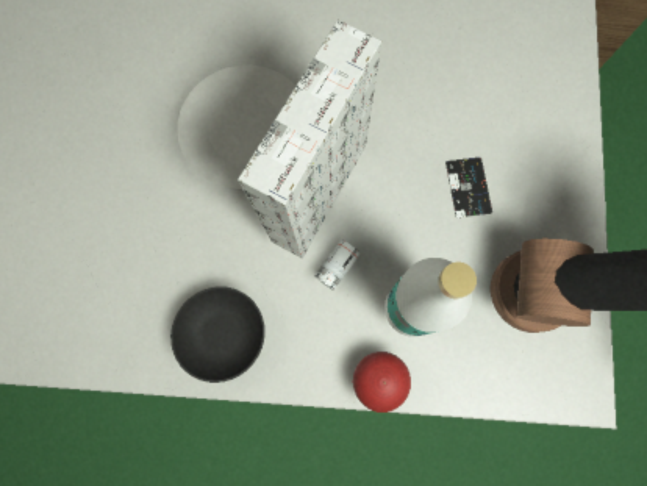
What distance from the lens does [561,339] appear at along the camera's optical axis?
0.770 m

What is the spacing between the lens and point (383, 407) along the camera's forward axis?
0.705 m

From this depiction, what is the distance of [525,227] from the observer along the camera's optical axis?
800 millimetres

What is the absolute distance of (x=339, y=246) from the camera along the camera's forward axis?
77.1cm

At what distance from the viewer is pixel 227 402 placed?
165.2 centimetres

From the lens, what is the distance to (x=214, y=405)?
5.416ft

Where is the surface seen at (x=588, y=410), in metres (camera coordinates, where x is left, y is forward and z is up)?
(-0.347, 0.753, -0.218)

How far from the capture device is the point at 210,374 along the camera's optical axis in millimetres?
752

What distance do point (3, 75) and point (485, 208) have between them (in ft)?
2.403

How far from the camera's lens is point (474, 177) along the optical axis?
2.672 feet

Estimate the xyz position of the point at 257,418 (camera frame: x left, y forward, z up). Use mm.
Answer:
(181, 1642, -479)

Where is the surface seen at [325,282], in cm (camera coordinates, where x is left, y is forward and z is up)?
(-0.4, 75.8, -5.0)

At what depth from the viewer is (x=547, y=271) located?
658 millimetres

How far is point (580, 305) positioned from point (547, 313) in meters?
0.036

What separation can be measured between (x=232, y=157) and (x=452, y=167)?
12.53 inches
